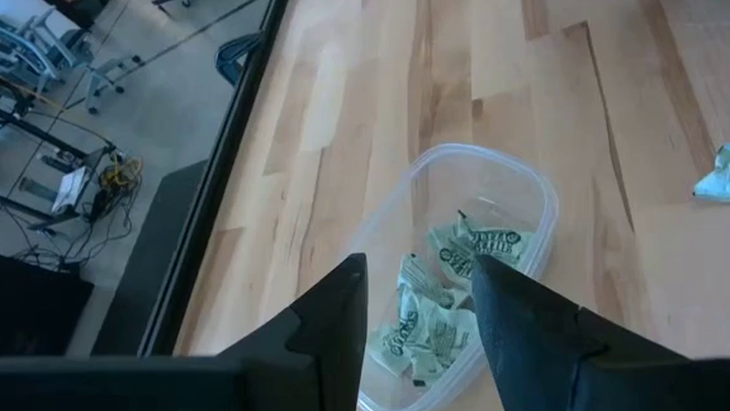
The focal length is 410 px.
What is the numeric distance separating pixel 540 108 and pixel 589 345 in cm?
24.4

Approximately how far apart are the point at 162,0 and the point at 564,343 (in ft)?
16.707

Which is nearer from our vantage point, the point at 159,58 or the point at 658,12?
the point at 658,12

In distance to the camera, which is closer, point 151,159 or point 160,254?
point 160,254

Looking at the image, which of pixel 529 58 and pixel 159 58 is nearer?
pixel 529 58

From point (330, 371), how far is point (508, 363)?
39 millimetres

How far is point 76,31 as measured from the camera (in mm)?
3625

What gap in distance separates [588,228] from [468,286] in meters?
0.073

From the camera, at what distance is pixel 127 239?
2.349 m

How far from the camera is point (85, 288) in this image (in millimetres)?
2272

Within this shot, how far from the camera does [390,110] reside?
353 mm

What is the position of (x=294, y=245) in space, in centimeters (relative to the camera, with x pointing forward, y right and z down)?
(34.2, -5.7, 3.3)

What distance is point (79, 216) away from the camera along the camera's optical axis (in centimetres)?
272.3

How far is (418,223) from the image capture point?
283 mm

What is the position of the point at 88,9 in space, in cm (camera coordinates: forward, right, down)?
(392.3, -260.3, -184.3)

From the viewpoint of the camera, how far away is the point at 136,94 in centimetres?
344.6

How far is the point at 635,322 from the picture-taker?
187 millimetres
